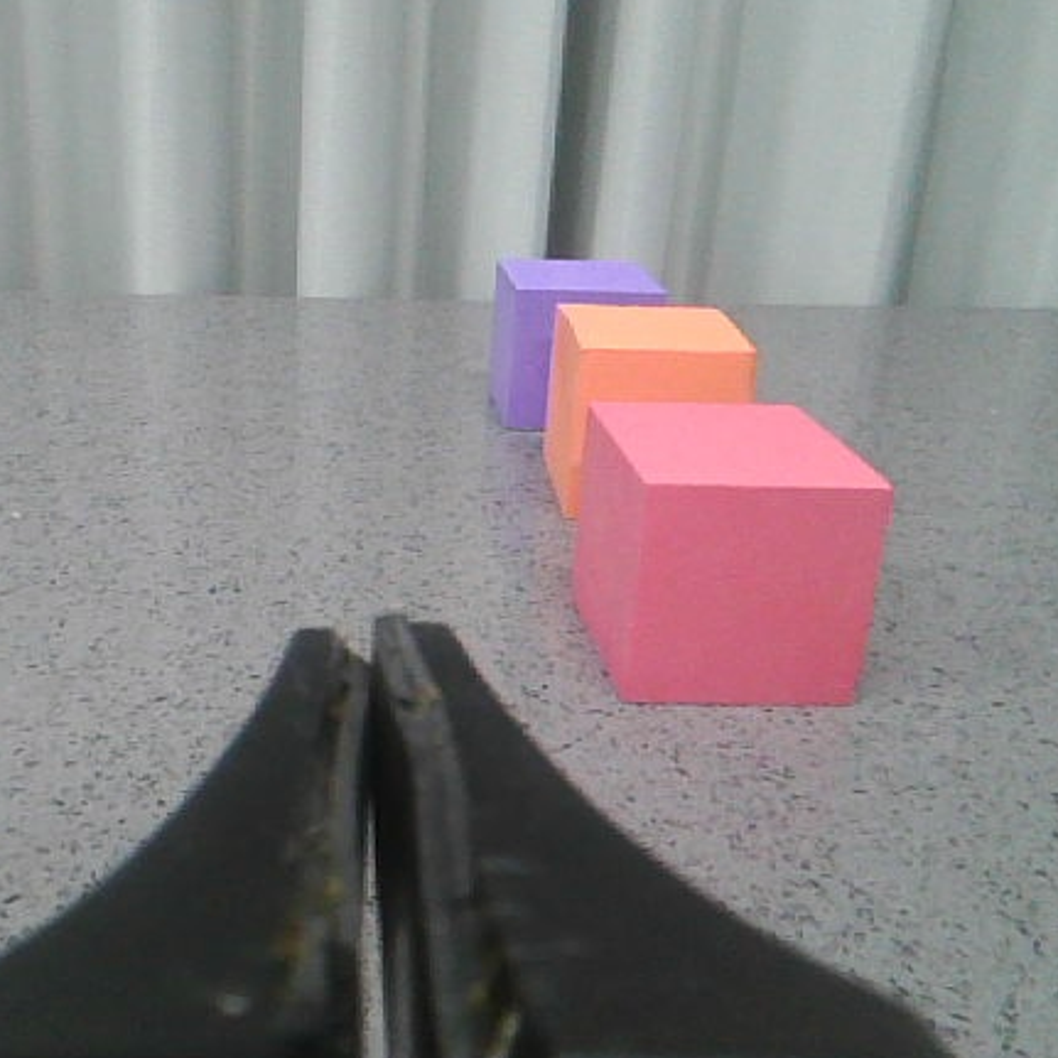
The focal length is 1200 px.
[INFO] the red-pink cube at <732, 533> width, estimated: 82 millimeters
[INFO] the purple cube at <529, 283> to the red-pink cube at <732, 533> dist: 218 millimeters
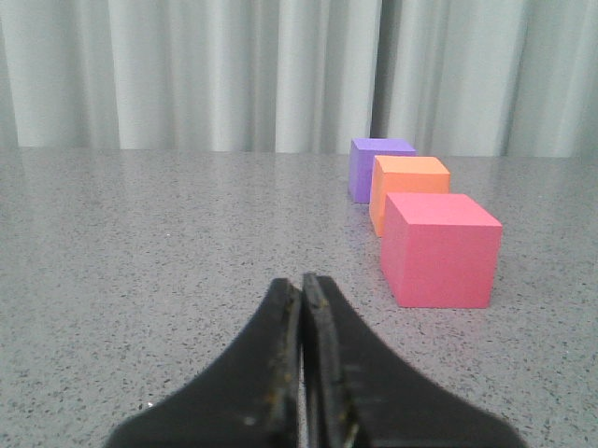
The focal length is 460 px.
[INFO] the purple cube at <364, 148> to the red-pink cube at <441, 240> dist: 210 millimeters
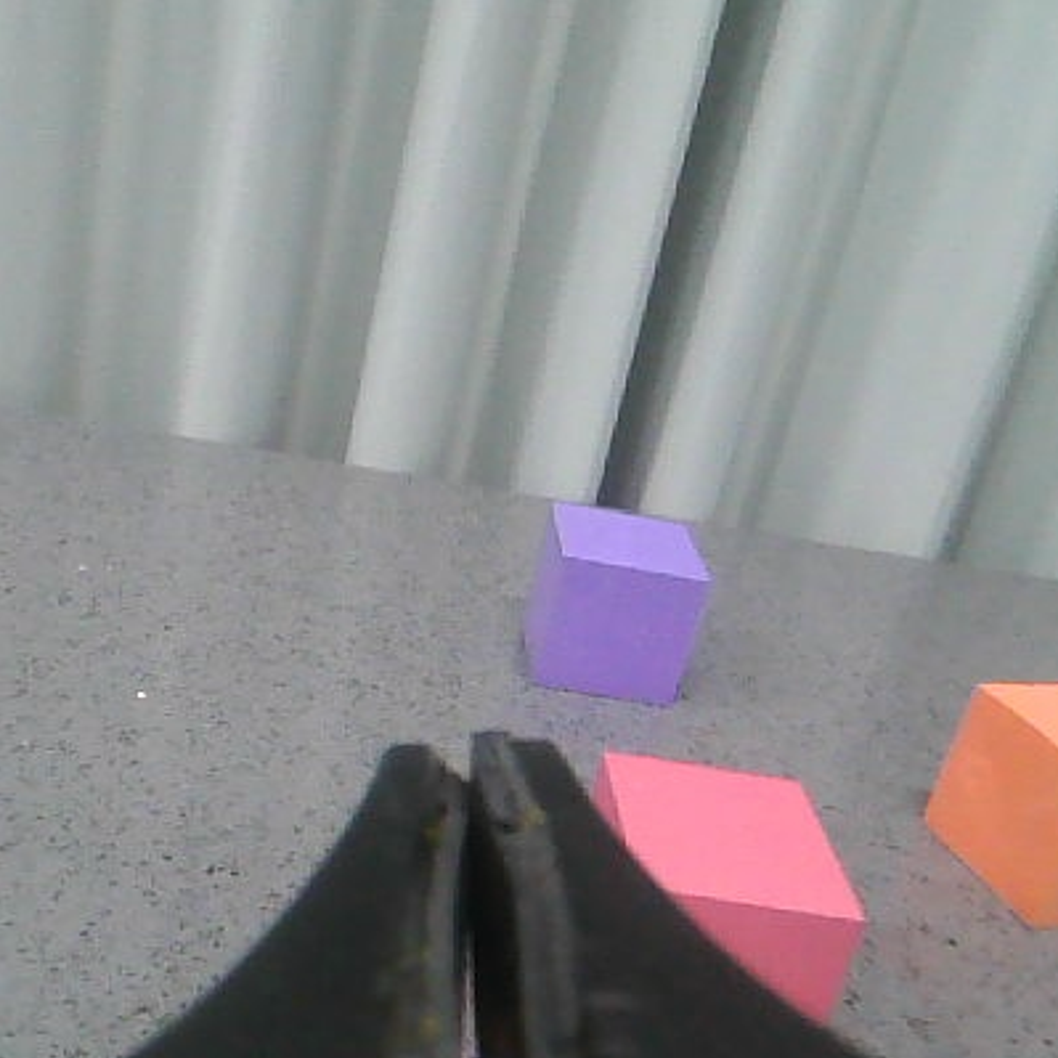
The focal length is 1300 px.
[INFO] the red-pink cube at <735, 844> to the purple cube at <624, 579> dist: 181 millimeters
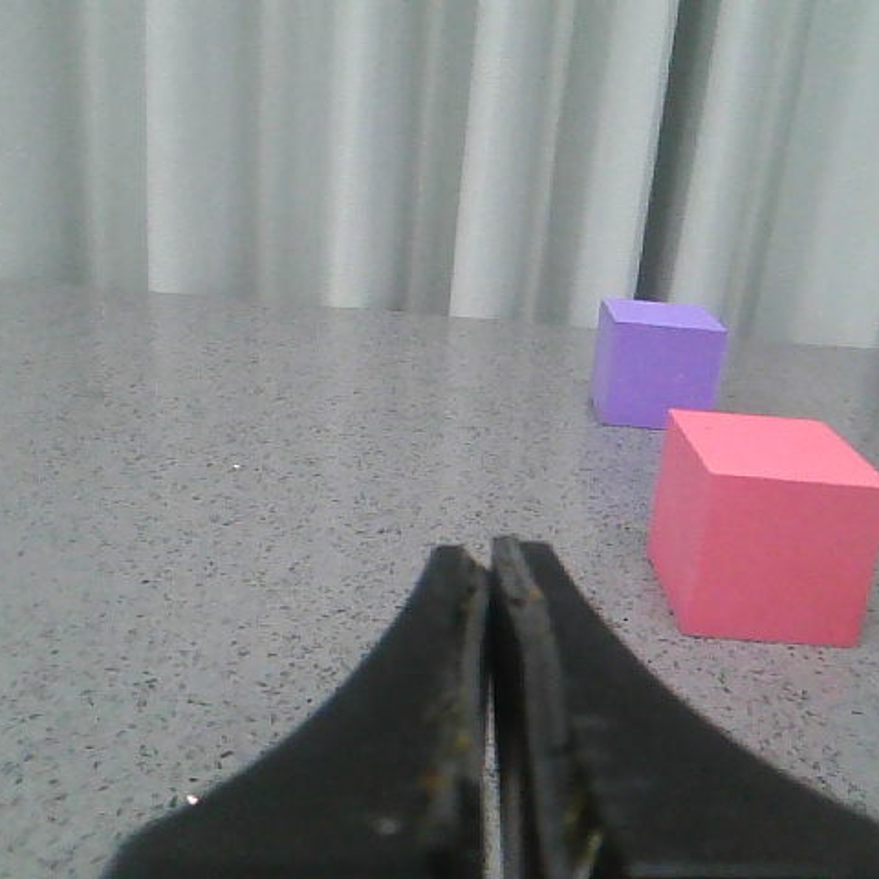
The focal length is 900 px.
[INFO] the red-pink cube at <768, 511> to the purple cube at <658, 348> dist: 203 millimeters
